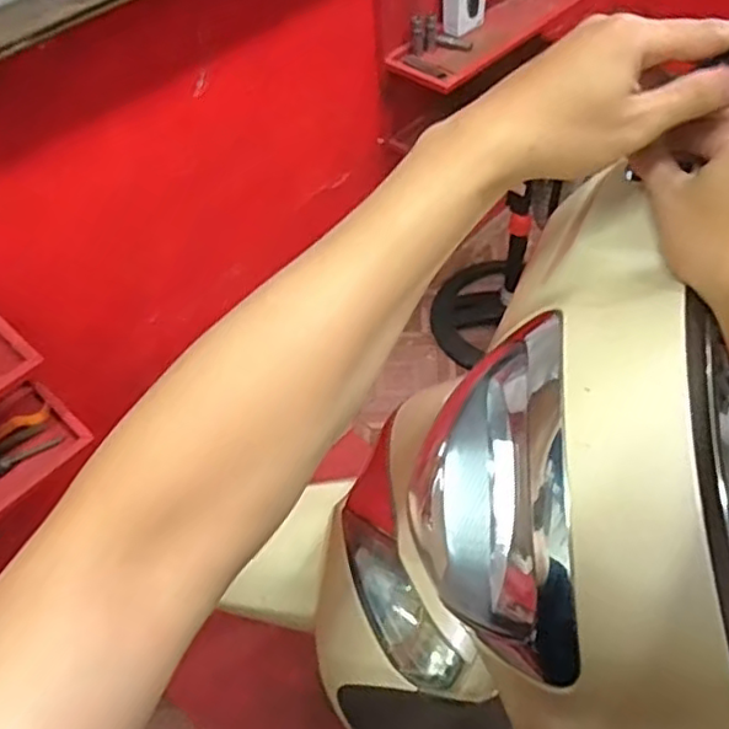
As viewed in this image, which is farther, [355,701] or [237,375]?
[355,701]

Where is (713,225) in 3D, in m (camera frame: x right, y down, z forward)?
(0.169, -0.067, 0.342)

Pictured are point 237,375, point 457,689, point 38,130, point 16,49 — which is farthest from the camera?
point 38,130

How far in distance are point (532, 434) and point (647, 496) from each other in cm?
8.4

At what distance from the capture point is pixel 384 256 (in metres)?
0.329

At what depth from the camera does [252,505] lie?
31.9 cm

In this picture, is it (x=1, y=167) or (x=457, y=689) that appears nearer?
(x=457, y=689)

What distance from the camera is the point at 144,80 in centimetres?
110.0

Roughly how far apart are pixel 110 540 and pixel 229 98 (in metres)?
1.104

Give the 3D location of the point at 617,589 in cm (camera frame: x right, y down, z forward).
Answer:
(11.3, 10.0, 33.0)

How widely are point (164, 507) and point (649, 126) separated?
0.912ft

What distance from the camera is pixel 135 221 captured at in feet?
4.319

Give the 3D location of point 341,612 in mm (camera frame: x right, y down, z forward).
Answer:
(-18, 201, 616)

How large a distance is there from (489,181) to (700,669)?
0.758 ft

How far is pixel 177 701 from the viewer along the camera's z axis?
138.2 centimetres

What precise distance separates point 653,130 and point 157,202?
1.122 meters

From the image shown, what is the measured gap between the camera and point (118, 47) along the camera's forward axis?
3.322 feet

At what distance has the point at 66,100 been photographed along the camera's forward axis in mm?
1017

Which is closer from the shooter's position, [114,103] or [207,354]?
[207,354]

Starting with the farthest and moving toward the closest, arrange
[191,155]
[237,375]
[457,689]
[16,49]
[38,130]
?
[191,155] > [38,130] > [16,49] > [457,689] > [237,375]

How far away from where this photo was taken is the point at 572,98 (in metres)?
0.327

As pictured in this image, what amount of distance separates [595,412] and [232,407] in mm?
171

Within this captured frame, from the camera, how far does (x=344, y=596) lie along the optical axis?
2.045 ft
